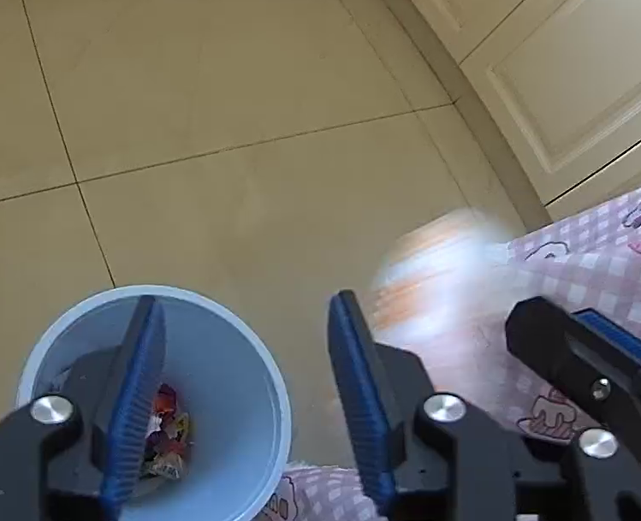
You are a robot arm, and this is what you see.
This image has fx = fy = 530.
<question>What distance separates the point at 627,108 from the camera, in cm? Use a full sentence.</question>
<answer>Relative to the camera, the point at 627,108 sits at a depth of 94.7 centimeters.</answer>
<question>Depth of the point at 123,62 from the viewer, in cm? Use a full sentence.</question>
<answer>In camera coordinates, the point at 123,62 has a depth of 84.6 centimeters.</answer>
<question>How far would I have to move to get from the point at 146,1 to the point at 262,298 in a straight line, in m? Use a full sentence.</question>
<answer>The distance separating the point at 146,1 and the point at 262,298 is roughly 0.638 meters.</answer>
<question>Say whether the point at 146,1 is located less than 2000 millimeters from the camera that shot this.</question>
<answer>Yes.</answer>
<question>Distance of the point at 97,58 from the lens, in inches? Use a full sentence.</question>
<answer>The point at 97,58 appears at a camera distance of 32.2 inches.</answer>
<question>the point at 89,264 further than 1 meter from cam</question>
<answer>No.</answer>
